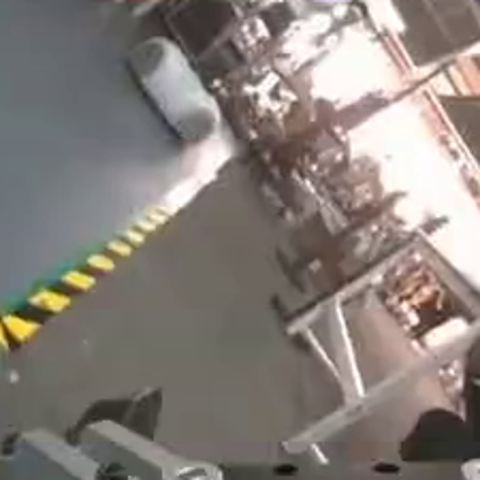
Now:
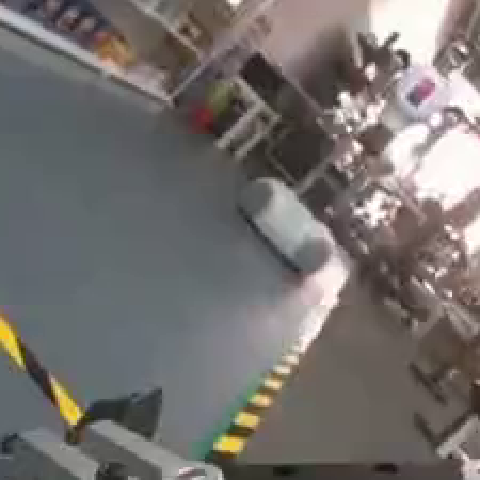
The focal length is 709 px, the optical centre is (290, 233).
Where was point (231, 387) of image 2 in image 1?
[89, 231]
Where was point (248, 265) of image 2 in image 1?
[127, 124]
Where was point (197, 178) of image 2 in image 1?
[86, 25]
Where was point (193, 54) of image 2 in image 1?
out of view
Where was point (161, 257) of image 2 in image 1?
[33, 92]
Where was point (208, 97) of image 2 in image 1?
out of view
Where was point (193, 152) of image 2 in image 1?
out of view
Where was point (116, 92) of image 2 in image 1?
out of view
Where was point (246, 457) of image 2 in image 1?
[93, 297]
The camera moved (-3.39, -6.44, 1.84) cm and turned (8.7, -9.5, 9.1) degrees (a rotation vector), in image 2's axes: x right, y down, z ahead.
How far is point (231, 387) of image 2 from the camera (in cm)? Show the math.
Match in image 1: (89, 231)
Lens distortion: small
Corrected for the turn = (89, 231) rotated by (-8.7, 9.5, -9.1) degrees = (220, 360)
Shift in y = 360 - 387 = -27 px
Pixels from centre = 360 - 233 = 127 px
Depth = (focal length × move down - pixels from centre × move ahead) / shift = (709 × (-6.44) - 127 × 1.84) / (-27) = (-4565.96 - 233.68) / (-27) = -4799.64 / (-27) = 177.8 cm
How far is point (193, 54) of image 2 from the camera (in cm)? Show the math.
Match in image 1: out of view, so can't triangulate
Depth ≈ 411.3 cm
